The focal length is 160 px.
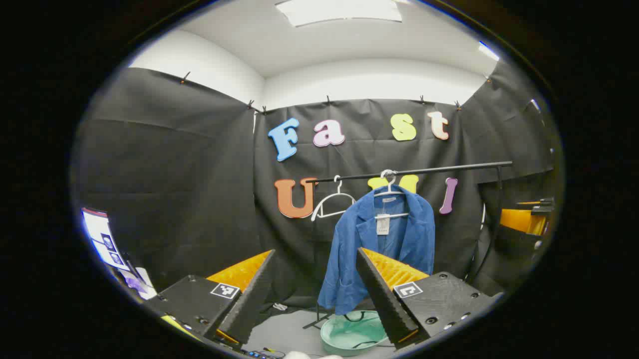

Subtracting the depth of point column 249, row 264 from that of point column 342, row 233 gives 388 mm.
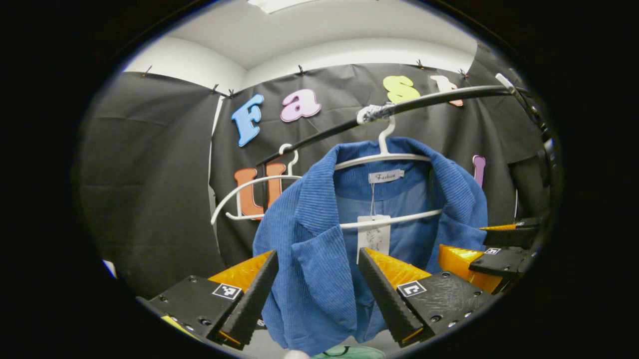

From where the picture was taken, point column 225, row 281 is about 74 mm away.
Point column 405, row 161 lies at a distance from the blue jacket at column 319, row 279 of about 193 mm.
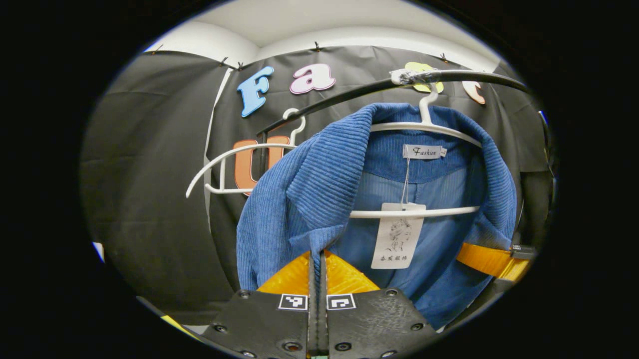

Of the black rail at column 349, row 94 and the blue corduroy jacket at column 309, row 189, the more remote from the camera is the black rail.
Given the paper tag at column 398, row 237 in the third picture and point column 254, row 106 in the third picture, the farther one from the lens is point column 254, row 106 in the third picture.
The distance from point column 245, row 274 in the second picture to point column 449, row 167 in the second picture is 232 mm.
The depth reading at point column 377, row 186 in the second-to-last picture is 196 mm.
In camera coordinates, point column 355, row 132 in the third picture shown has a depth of 104 mm.
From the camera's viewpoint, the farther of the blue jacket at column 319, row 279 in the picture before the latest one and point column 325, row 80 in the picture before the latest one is point column 325, row 80 in the picture before the latest one.
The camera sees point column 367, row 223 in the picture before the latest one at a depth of 193 mm.
